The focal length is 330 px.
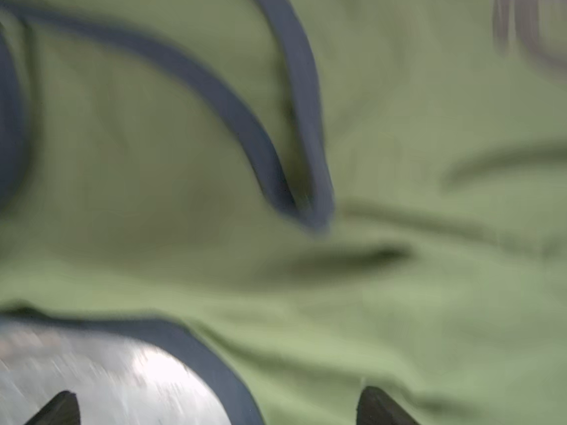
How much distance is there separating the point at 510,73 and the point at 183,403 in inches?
10.35

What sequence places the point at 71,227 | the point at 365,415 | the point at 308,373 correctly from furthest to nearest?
1. the point at 308,373
2. the point at 71,227
3. the point at 365,415

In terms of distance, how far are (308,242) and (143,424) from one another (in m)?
0.143

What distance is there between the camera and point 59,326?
171 mm

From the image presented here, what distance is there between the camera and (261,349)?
192mm

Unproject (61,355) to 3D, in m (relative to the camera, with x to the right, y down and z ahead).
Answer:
(-0.131, 0.080, 0.173)

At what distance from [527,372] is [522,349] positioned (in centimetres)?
1.3

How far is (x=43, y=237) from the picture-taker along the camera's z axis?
16.9 cm

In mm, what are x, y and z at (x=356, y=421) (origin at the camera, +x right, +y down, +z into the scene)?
(20, 56, 98)

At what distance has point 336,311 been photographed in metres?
0.195

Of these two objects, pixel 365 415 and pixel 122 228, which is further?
pixel 122 228

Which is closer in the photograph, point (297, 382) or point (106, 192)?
point (106, 192)

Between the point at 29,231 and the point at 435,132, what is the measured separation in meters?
0.239

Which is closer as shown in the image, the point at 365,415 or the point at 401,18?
the point at 365,415

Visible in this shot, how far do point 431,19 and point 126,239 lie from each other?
210 millimetres

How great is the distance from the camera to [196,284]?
0.186m

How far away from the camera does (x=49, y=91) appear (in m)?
0.169

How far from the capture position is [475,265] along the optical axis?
215 mm

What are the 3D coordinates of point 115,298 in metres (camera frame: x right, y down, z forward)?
(-0.099, 0.047, 0.178)

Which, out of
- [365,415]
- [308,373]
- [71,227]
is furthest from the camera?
[308,373]

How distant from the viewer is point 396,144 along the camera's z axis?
0.205 m

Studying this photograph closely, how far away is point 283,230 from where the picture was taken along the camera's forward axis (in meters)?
0.192

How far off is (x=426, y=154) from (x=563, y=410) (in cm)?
16.6
